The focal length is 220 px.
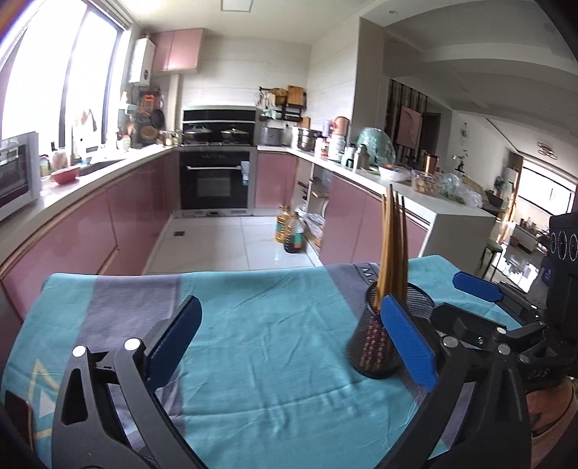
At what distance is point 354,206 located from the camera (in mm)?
1130

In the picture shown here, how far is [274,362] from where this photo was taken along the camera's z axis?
22.5 centimetres

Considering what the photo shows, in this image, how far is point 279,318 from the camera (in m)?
0.29

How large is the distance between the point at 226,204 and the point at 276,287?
82.77 inches

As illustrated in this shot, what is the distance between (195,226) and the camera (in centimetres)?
207.2

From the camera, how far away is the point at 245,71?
6.953 feet

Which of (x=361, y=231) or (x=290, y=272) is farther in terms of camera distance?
(x=361, y=231)

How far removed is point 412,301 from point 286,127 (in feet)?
8.86

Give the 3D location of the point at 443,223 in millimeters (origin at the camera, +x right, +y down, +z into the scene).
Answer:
(533, -32, 639)

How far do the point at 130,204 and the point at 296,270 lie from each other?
1170mm

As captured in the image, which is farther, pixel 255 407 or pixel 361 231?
pixel 361 231

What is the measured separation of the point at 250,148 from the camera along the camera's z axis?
210.0cm

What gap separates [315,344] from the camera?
0.834ft

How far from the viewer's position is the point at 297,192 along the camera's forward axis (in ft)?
6.85

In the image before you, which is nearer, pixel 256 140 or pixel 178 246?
pixel 178 246

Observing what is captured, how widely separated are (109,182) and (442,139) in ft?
15.85

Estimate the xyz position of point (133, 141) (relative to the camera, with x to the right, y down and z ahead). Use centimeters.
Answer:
(-163.5, -95.2, 175.1)
